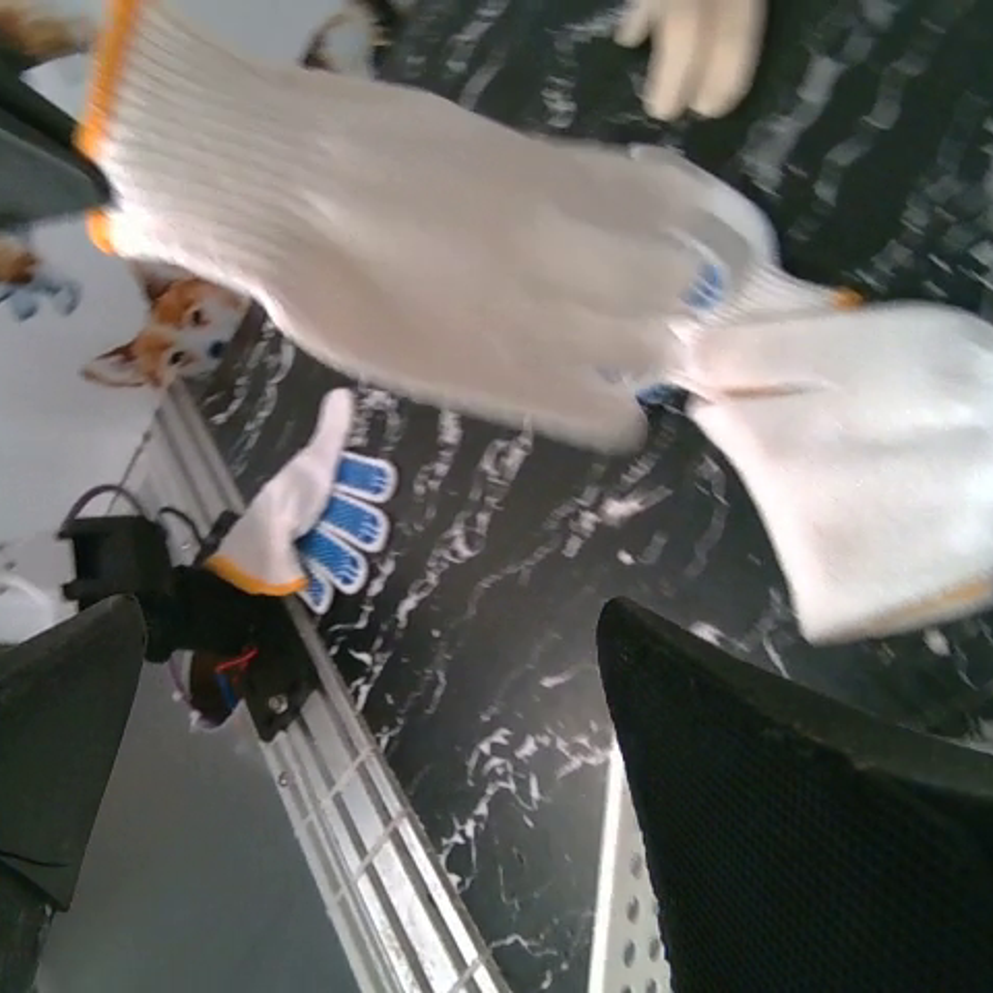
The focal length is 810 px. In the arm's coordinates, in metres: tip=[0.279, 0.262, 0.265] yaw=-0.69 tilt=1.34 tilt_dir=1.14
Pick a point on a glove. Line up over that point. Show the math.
Glove: at (882, 429)
Going straight down, the gripper lands at: (863, 715)
Error right in the image ≈ 0.033 m
Error up in the image ≈ 0.101 m
Image right, in the arm's axes = (cos(yaw), sin(yaw)) = (cos(-0.69), sin(-0.69)) = (0.771, -0.637)
Image up, in the arm's axes = (-sin(yaw), cos(yaw)) = (0.637, 0.771)
Move = error right × image right + error up × image up = 0.033 × (0.771, -0.637) + 0.101 × (0.637, 0.771) = (0.090, 0.057) m
Target = tip + move = (0.279, 0.262) + (0.090, 0.057) = (0.369, 0.319) m
Distance to move = √(0.090² + 0.057²) = 0.107 m
Already lined up (within 0.02 m)? 0.107 ≥ 0.02, so no
